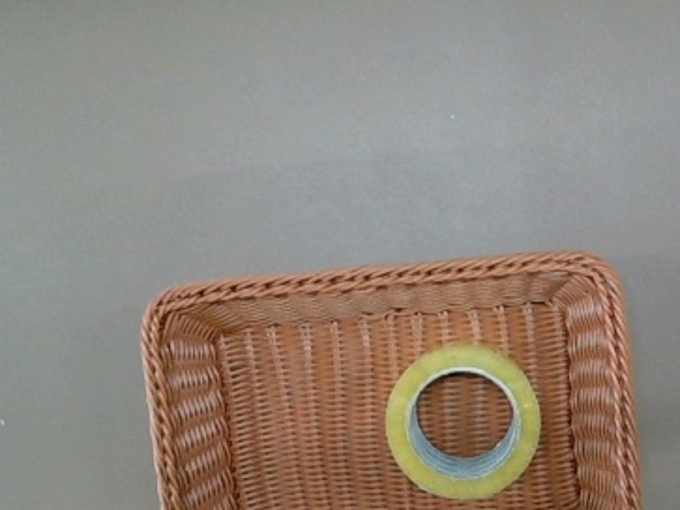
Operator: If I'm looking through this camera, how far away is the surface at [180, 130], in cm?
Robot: Estimated at 60 centimetres.
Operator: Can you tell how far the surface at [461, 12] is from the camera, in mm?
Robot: Somewhere near 569 millimetres.
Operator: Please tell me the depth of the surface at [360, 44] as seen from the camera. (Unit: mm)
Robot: Maybe 580 millimetres.
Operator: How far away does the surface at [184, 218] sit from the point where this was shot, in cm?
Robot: It's roughly 60 centimetres from the lens.
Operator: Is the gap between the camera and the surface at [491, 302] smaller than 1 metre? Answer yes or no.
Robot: Yes.
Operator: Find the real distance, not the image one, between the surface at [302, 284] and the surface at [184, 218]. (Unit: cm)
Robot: I'd say 13 centimetres.
